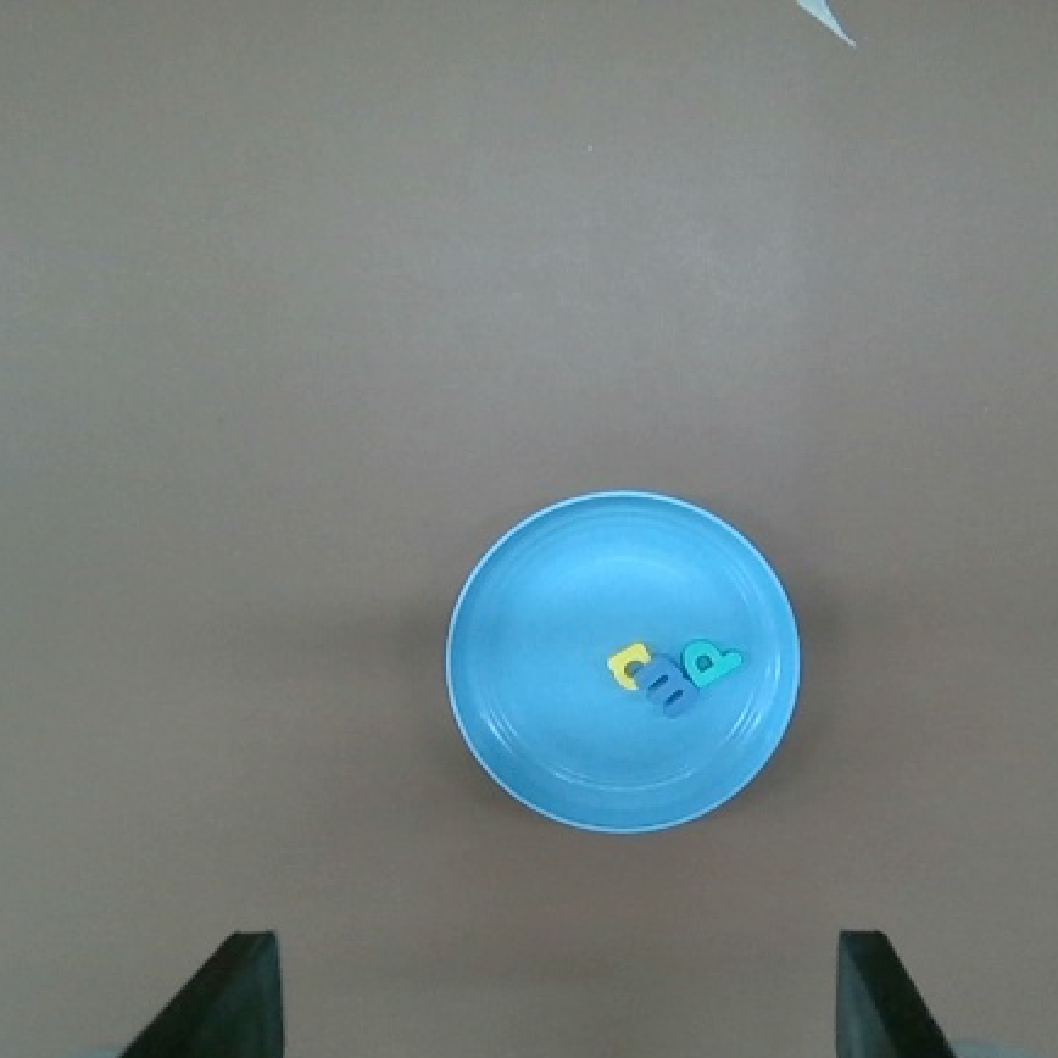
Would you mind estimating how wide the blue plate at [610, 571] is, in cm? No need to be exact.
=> 20cm.
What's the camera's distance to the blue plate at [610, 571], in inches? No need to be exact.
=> 21in.
